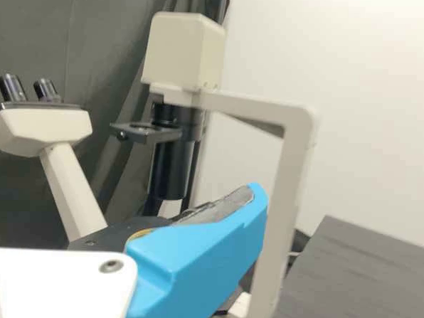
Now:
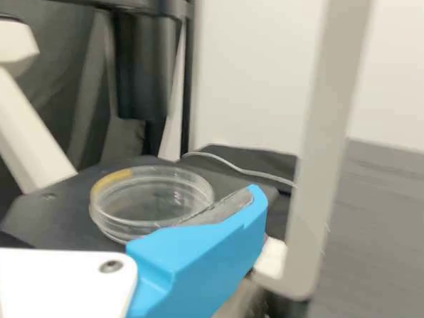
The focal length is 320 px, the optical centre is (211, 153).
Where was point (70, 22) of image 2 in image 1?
[109, 95]
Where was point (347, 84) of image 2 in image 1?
[291, 201]
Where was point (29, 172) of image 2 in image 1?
[77, 224]
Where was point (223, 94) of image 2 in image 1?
[226, 162]
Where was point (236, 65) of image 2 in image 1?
[240, 138]
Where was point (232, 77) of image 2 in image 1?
[235, 149]
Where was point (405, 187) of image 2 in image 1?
[364, 267]
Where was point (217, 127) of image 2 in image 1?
[217, 190]
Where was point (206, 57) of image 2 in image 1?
[215, 128]
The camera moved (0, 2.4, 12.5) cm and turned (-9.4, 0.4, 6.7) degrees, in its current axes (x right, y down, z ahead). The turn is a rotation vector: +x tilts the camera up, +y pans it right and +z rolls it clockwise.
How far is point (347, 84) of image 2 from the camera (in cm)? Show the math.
In image 1: (291, 201)
Lens distortion: small
With the camera's turn undone = (291, 201) rotated by (9.4, -0.4, -6.7) degrees = (290, 139)
Shift in x = 290 - 347 = -57 px
Pixels from centre = 290 - 211 = 79 px
Depth = (focal length * move right - pixels from centre * move ahead) / shift = (320 * 0 - 79 * 12.5) / (-57) = (0 - 987.5) / (-57) = -987.5 / (-57) = 17.3 cm
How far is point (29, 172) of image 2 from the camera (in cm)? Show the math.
In image 1: (77, 224)
Lens distortion: small
With the camera's turn undone = (77, 224) rotated by (9.4, -0.4, -6.7) degrees = (84, 185)
Shift in x = 84 - 29 = 55 px
Pixels from centre = 84 - 211 = -127 px
Depth = (focal length * move right - pixels from centre * move ahead) / shift = (320 * 0 - (-127) * 12.5) / 55 = (0 - (-1587.5)) / 55 = 1587.5 / 55 = 28.9 cm
